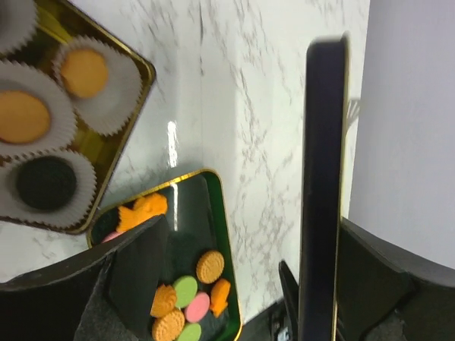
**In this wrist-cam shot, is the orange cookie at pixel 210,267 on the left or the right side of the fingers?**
left

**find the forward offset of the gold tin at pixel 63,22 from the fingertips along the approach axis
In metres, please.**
0.176 metres

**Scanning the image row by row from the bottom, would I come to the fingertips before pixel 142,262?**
no

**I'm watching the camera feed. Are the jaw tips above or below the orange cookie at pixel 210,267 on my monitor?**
above

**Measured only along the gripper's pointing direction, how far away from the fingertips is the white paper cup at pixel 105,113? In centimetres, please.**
15.1 centimetres

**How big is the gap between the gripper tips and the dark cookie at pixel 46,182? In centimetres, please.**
20.8 centimetres

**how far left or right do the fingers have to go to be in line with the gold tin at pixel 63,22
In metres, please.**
0.150 metres left

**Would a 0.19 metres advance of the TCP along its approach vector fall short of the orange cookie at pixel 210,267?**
no

